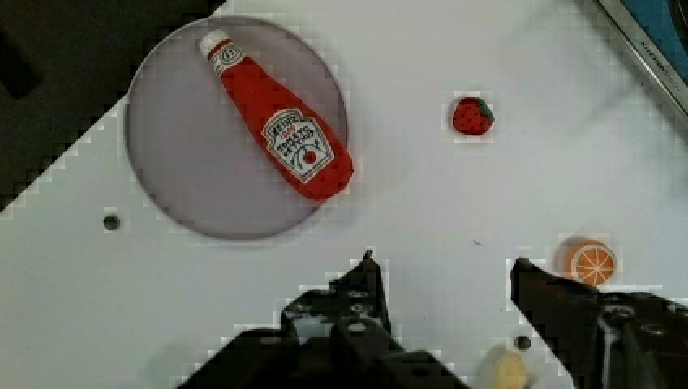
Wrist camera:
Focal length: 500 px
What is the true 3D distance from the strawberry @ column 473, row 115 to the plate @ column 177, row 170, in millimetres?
The distance is about 326 millimetres.

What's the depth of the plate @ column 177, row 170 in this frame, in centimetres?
53.0 centimetres, roughly.

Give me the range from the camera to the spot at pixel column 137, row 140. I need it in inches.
About 20.7 inches.

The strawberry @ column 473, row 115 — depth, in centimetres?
I'd say 55.7 centimetres.

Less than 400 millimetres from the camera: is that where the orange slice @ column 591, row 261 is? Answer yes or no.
no

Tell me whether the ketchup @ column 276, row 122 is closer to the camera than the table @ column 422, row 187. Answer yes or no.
yes

